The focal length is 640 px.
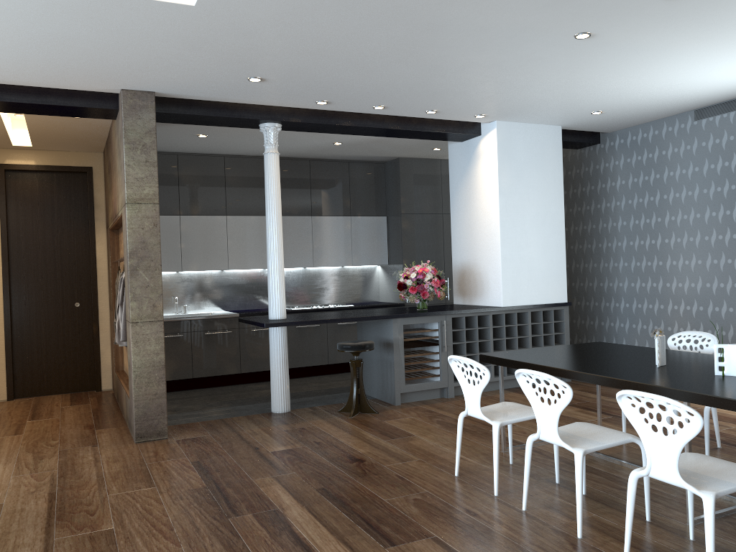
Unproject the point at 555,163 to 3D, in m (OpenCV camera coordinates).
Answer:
(2.17, -1.30, 7.39)

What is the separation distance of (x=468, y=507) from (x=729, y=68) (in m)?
4.33

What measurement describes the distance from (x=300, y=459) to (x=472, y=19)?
10.9 ft

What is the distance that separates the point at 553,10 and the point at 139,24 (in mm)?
2621

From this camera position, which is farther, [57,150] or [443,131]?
[57,150]

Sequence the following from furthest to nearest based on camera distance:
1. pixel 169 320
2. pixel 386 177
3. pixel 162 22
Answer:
pixel 386 177
pixel 169 320
pixel 162 22

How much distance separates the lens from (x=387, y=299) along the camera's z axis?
31.4ft

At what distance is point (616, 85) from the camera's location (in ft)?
19.0

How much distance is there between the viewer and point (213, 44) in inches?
174

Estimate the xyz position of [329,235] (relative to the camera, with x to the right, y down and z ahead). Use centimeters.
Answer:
(-55, -58, 906)

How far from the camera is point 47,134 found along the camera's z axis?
6913 millimetres

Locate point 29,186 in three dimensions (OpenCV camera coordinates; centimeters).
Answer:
(-411, -109, 775)

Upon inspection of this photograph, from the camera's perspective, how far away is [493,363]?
466cm

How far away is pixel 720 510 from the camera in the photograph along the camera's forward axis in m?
3.45

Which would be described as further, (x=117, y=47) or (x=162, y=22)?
(x=117, y=47)

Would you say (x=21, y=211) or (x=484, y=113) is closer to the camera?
(x=484, y=113)

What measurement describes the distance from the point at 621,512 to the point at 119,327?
4.71 m

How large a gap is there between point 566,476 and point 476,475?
1.90 ft

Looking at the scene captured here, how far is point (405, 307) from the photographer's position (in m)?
7.50

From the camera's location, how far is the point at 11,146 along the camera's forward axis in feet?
24.5

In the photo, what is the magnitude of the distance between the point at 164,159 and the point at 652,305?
20.4 ft

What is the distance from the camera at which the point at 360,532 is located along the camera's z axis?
3396 mm

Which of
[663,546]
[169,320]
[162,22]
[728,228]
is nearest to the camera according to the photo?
[663,546]
